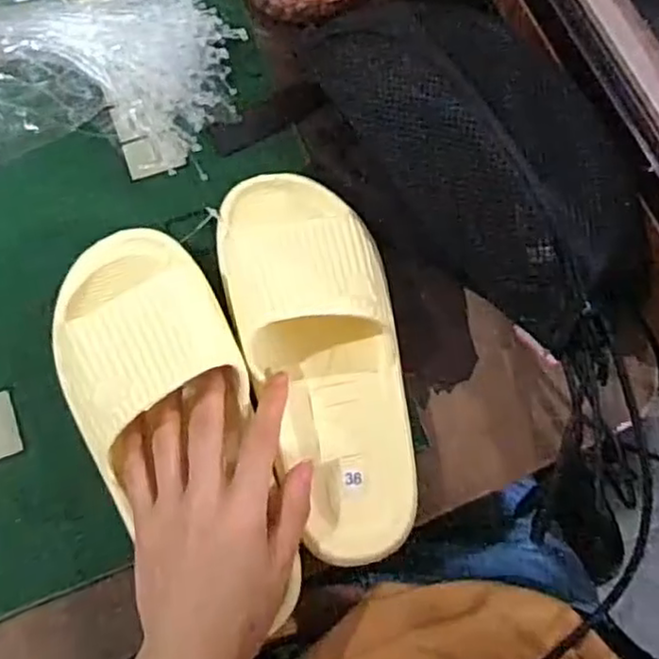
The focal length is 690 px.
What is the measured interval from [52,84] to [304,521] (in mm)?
342

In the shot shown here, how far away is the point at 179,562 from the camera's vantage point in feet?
1.184

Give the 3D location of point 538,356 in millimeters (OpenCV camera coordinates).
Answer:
(139, 17, 462)

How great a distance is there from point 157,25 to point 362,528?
0.360m

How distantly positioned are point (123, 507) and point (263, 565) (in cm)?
8.6

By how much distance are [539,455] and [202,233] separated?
0.871 ft

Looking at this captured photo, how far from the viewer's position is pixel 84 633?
405 millimetres

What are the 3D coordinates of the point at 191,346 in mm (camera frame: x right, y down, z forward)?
(-78, 9, 386)

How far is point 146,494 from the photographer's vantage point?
0.383 meters

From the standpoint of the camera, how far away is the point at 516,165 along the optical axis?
0.453 m

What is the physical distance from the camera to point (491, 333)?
18.26 inches

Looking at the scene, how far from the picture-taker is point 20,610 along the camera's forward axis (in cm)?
39.9

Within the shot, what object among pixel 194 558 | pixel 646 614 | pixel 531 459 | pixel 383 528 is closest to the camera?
pixel 194 558

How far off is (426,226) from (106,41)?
259 millimetres

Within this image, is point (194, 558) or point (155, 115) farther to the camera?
point (155, 115)

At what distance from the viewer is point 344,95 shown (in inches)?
18.32

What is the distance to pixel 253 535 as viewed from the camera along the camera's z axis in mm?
369

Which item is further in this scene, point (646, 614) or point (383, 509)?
point (646, 614)

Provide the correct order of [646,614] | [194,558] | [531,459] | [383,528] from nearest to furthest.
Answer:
[194,558], [383,528], [531,459], [646,614]

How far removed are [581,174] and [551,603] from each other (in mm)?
278

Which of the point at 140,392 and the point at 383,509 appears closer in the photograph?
the point at 140,392

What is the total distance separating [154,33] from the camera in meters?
0.462

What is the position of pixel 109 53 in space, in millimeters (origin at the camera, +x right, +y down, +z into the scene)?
(-155, -194, 465)
